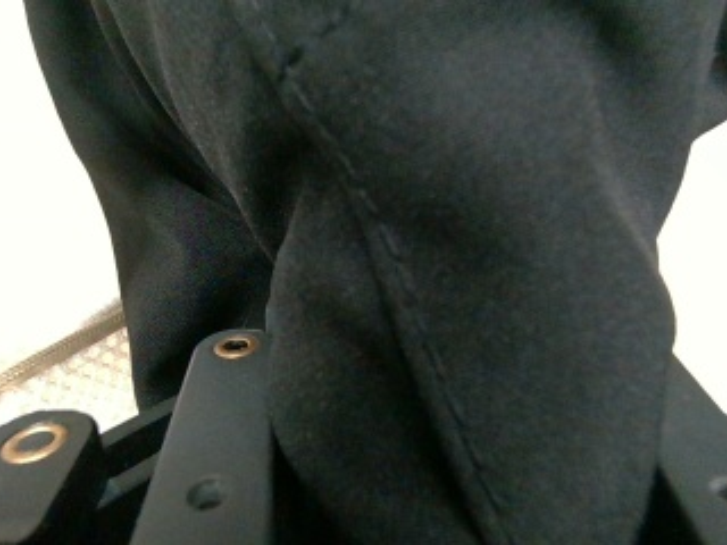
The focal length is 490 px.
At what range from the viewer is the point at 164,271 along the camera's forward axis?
4.87 inches

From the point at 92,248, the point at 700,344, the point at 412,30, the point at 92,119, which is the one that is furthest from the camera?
the point at 700,344

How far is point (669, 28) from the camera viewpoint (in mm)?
51

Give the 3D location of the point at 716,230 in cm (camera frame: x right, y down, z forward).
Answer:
(14.9, -1.8, 20.4)

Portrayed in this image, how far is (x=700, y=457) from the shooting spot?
61 mm

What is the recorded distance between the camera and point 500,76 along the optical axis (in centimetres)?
4.9

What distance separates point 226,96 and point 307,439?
1.73 inches

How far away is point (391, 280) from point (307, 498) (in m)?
0.03

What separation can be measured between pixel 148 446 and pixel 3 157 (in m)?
0.12

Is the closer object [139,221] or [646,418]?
[646,418]

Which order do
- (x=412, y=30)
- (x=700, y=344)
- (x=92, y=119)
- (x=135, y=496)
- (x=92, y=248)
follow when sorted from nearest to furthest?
(x=412, y=30) → (x=135, y=496) → (x=92, y=119) → (x=92, y=248) → (x=700, y=344)

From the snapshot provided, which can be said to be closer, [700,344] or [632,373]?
[632,373]

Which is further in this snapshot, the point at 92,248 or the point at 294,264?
the point at 92,248

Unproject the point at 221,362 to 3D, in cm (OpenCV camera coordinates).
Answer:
(-2.4, 1.5, 8.2)

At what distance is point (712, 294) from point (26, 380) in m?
0.24

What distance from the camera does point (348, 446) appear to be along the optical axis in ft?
0.20

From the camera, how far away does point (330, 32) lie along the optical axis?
0.161ft

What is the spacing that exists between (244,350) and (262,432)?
2.1 centimetres

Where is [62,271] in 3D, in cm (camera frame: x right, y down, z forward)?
(-8.9, 0.0, 14.6)

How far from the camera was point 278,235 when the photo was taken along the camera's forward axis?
0.07m

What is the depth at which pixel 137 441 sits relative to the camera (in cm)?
7.8

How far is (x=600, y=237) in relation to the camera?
0.170 feet

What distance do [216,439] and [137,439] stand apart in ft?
0.07
